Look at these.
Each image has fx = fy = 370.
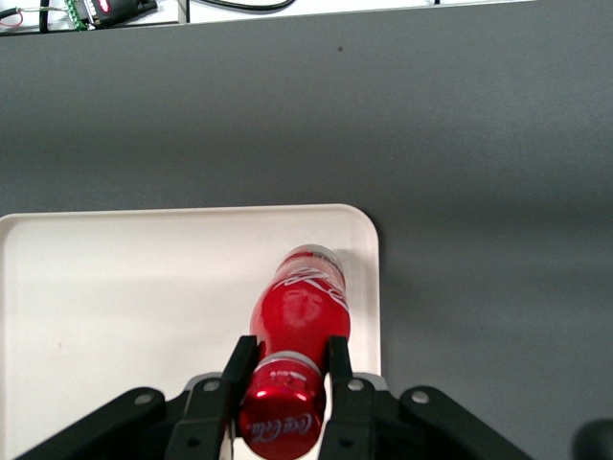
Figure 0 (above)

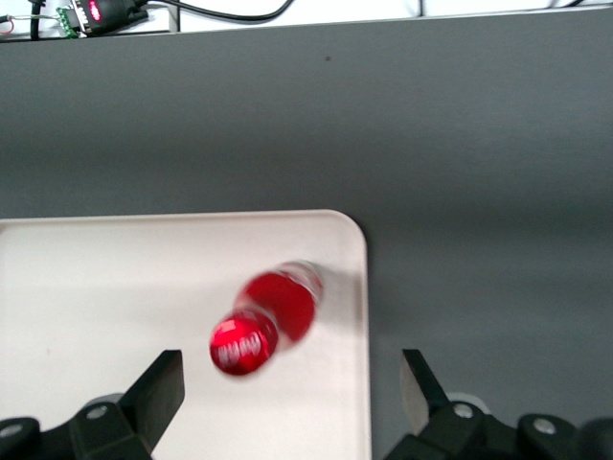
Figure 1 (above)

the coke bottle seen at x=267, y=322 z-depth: 19.7 centimeters.
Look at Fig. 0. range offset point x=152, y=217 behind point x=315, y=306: 18.0 centimeters.
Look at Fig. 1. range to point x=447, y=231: 33.9 centimeters.
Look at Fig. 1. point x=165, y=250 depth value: 35.4 centimeters.
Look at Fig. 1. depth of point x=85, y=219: 35.9 centimeters.
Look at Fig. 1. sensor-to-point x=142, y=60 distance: 36.1 centimeters.
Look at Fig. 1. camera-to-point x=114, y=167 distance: 35.9 centimeters.
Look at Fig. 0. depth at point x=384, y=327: 33.2 centimeters.
